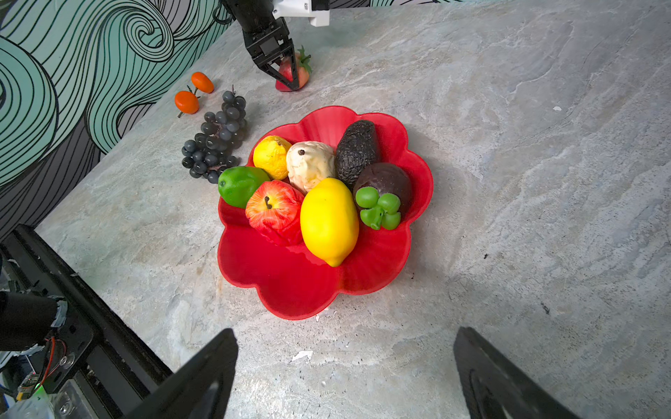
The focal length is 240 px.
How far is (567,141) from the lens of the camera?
0.282m

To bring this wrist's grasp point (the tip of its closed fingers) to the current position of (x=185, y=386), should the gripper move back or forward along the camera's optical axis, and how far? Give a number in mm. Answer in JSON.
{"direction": "back", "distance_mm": 23}

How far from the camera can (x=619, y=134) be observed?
27.4 centimetres

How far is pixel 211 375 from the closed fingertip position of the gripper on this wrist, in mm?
49

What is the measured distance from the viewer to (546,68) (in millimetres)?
344

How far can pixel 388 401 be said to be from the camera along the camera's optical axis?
0.207 metres

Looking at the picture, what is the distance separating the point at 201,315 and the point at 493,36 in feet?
1.963

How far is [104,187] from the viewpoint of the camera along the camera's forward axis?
0.473m

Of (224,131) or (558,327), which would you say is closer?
(558,327)

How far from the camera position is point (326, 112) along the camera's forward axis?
337mm

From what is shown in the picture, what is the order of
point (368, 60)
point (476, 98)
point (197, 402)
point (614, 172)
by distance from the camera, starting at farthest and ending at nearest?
point (368, 60) → point (476, 98) → point (614, 172) → point (197, 402)

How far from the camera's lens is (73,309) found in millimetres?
328

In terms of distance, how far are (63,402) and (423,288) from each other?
43.3cm

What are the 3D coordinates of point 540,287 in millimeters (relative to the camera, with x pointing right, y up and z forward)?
(185, -70, 220)

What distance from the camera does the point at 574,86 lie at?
12.54 inches

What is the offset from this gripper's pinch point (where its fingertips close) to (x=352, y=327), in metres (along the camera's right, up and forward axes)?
(0.010, -0.065, 0.146)

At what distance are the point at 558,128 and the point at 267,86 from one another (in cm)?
50.0

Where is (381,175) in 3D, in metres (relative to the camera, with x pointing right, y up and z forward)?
(0.040, 0.030, 0.234)

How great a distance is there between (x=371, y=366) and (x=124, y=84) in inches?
30.92

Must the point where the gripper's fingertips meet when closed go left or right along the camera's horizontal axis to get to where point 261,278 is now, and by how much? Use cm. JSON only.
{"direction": "left", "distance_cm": 8.6}

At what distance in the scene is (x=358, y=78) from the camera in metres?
0.437

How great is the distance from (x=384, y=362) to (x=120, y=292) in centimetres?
37.9

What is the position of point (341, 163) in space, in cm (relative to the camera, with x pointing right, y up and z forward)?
(0.0, 4.8, 27.7)

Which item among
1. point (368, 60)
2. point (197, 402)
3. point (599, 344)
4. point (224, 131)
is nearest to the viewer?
point (197, 402)

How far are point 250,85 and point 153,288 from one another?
0.410 m

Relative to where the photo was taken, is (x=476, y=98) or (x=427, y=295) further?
(x=476, y=98)

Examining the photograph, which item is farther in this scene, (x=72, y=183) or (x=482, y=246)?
(x=72, y=183)
